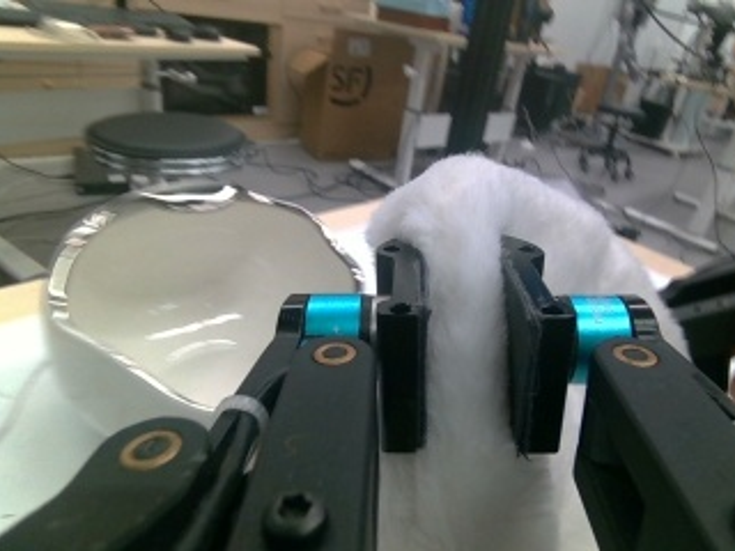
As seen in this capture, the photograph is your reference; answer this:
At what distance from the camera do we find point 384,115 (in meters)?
2.760

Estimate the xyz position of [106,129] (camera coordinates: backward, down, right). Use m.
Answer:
(-1.044, -0.295, -0.523)

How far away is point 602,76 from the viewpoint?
4.110 meters

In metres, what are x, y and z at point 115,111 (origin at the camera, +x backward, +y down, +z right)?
(-1.712, -0.545, -0.829)

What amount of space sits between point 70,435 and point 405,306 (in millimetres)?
224

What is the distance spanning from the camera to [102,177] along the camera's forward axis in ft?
6.658

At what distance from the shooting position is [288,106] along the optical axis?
2.767 meters

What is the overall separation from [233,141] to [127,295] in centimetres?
91.9

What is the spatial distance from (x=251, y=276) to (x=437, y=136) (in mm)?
2278

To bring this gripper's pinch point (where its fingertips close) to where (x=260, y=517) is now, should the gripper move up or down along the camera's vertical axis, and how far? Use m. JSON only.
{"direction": "down", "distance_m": 0.017}

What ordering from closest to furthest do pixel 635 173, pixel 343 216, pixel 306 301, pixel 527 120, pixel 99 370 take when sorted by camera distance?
pixel 306 301, pixel 99 370, pixel 343 216, pixel 635 173, pixel 527 120

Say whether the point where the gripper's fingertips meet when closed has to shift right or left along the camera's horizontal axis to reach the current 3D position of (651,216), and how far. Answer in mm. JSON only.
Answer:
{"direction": "right", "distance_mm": 1588}

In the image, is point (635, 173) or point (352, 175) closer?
point (352, 175)

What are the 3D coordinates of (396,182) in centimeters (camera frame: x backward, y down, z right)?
(-246.9, -46.3, 14.6)

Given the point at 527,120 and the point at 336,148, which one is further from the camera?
the point at 527,120

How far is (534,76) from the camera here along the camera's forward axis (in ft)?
12.740

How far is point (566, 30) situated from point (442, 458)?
452.0cm

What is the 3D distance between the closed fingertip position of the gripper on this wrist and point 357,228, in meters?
0.406

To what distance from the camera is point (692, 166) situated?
3.767m

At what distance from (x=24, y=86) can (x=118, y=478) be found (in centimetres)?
184.6

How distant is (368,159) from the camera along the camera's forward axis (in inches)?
111.76

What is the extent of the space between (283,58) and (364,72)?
16.82 inches

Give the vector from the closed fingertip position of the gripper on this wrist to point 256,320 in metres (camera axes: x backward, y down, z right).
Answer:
(-0.175, 0.019, -0.082)

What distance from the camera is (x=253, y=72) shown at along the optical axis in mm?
2686

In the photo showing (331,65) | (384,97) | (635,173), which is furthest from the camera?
(635,173)

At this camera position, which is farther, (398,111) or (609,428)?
(398,111)

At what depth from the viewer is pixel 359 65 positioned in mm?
2544
